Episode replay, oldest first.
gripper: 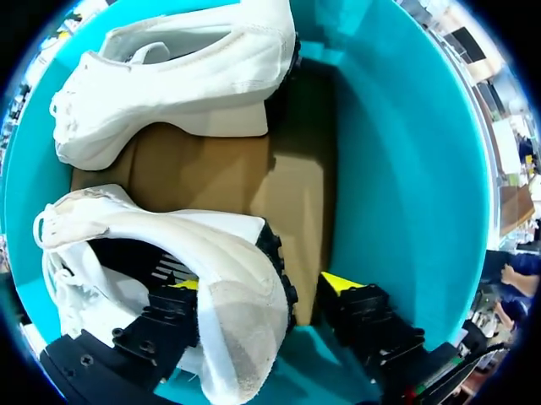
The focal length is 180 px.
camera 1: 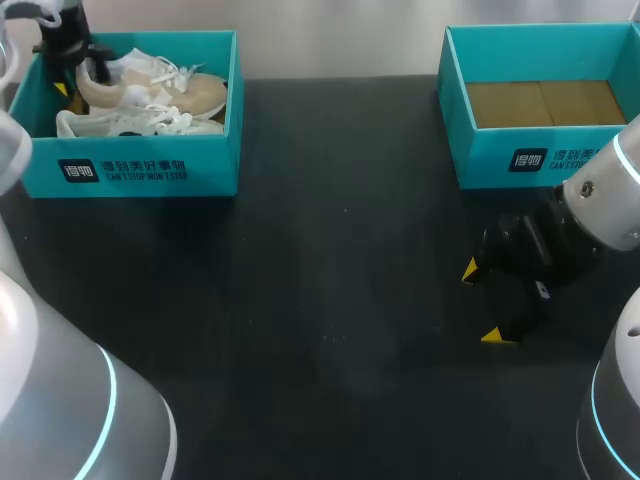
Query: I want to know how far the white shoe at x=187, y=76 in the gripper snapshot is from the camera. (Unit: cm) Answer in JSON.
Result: {"answer_cm": 7.1}
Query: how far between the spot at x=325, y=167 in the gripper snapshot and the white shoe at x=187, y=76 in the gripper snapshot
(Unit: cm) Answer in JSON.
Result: {"answer_cm": 13.7}
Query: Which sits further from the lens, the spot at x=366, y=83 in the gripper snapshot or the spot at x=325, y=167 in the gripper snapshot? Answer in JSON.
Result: {"answer": "spot at x=325, y=167 in the gripper snapshot"}
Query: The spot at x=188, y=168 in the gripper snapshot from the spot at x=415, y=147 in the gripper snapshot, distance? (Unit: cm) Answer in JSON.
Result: {"answer_cm": 17.0}
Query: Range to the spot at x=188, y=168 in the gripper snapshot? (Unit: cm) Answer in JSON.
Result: {"answer_cm": 14.9}
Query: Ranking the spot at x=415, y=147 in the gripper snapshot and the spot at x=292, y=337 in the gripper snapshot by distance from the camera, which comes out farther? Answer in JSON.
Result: {"answer": "spot at x=292, y=337 in the gripper snapshot"}
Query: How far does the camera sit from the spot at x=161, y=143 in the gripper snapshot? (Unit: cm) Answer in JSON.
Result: {"answer_cm": 14.7}
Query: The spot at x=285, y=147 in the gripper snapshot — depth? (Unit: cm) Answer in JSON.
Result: {"answer_cm": 15.7}
